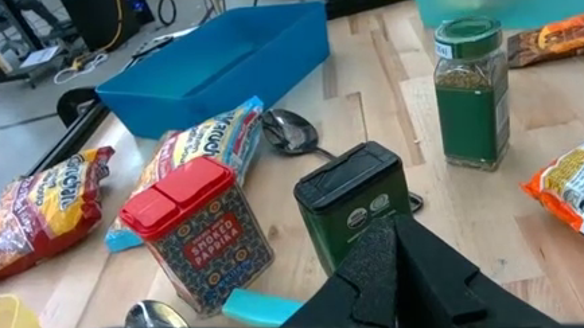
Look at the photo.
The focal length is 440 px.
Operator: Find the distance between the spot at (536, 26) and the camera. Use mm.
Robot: It's 479 mm away.
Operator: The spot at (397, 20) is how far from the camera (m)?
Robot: The camera is 0.620 m from the spot at (397, 20).
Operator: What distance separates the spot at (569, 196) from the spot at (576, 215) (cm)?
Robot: roughly 1.1 cm
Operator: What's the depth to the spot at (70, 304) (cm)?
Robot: About 35.0 cm.
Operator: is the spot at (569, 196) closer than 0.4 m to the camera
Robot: Yep
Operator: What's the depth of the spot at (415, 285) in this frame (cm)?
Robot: 7.6 cm.
